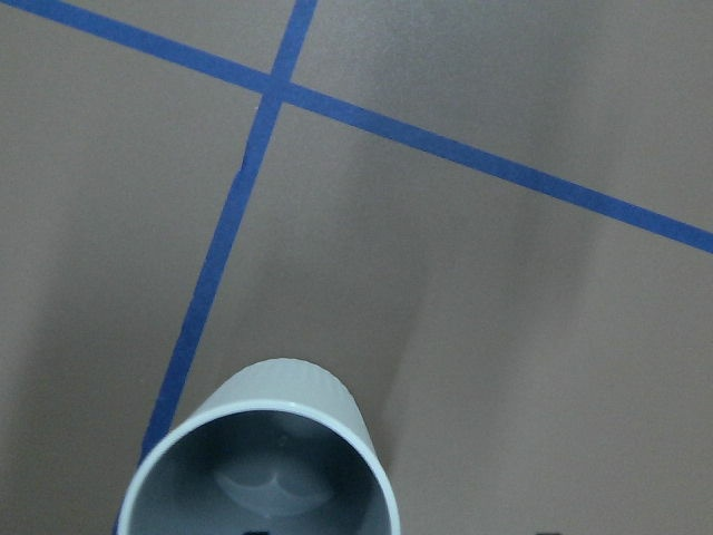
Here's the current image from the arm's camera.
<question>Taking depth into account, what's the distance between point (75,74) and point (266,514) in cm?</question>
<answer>22.4 cm.</answer>
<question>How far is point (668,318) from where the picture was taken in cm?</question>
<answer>26.1 cm.</answer>
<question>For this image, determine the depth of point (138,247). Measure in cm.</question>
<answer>24.3 cm.</answer>
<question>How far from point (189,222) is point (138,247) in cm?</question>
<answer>2.7 cm.</answer>
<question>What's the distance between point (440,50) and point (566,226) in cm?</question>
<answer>10.8 cm.</answer>
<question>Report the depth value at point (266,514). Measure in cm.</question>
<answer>23.6 cm.</answer>
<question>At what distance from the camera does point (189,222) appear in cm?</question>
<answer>24.4 cm.</answer>
